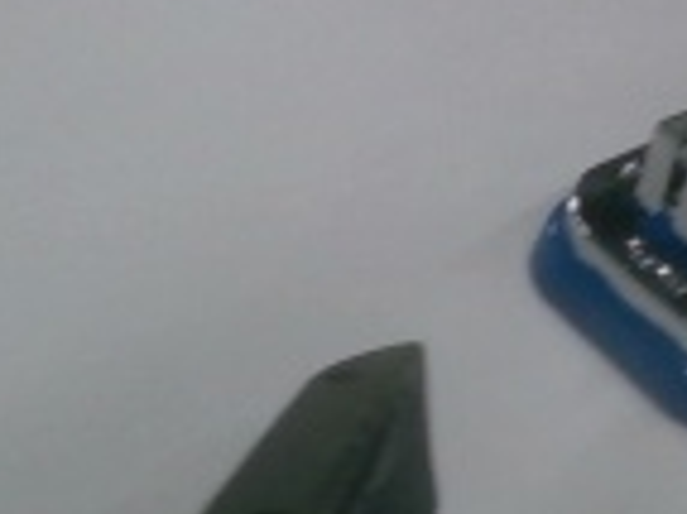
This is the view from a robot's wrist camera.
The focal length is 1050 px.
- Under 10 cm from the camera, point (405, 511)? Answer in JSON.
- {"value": true}
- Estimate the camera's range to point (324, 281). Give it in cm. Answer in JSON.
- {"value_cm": 19.2}
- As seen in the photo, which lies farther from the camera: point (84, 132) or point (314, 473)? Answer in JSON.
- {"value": "point (84, 132)"}
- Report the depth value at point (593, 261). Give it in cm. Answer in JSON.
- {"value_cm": 17.7}
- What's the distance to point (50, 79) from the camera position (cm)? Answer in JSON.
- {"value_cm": 23.4}
